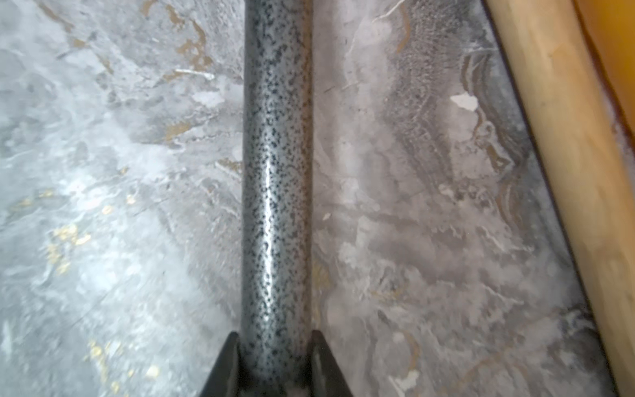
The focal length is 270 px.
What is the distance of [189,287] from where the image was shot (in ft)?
0.339

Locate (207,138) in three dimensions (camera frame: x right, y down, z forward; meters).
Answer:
(-0.045, -0.023, 0.104)

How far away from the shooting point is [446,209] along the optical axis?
0.132 m

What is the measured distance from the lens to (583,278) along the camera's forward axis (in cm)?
14.2

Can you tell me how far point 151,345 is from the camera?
3.93 inches

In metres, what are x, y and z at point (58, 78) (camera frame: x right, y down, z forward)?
(-0.098, -0.043, 0.089)

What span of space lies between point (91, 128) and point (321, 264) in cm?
10.5

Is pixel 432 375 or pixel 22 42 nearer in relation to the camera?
pixel 22 42

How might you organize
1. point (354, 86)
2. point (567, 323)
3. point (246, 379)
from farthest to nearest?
point (567, 323) → point (354, 86) → point (246, 379)

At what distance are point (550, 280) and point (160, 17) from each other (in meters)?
0.203

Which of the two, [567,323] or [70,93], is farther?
[567,323]

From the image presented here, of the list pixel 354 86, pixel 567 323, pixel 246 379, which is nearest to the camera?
pixel 246 379

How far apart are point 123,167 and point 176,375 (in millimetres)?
79

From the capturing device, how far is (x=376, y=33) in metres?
0.122

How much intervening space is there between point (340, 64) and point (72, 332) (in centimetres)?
14.6

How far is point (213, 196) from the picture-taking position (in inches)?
4.14

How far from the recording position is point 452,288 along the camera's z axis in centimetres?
13.3

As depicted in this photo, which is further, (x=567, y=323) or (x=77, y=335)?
(x=567, y=323)

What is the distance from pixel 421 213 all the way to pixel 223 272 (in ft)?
0.291

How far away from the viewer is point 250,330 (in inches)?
2.99

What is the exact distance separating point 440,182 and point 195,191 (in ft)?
0.349

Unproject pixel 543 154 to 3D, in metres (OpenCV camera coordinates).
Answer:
(0.096, -0.018, 0.133)

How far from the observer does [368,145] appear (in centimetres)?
12.2
